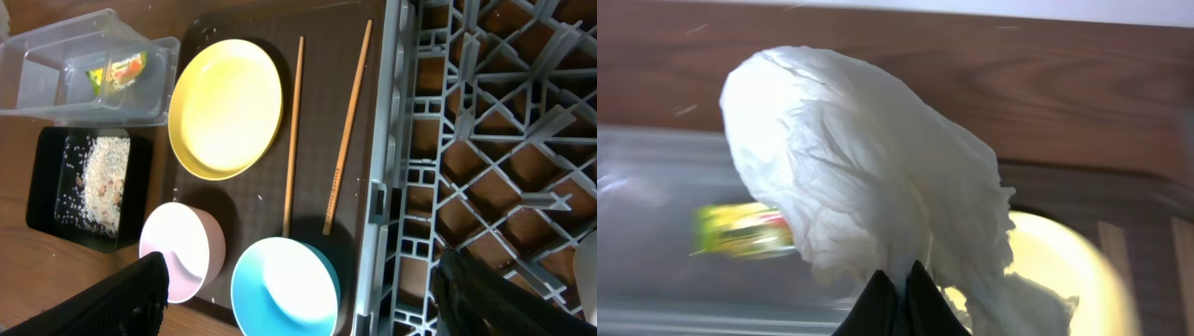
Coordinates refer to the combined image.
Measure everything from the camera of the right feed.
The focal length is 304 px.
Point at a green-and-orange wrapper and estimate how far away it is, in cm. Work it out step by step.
Location: (741, 231)
Edge pixels: (743, 203), (743, 258)
Span in pixels = 258 - 203 = 55 px
True span ≈ 5.1 cm
Depth = focal length * true span / span in pixels = 304 * 5.1 / 55 = 28.2 cm
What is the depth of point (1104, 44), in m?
0.39
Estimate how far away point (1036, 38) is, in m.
0.39
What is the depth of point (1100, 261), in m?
0.29
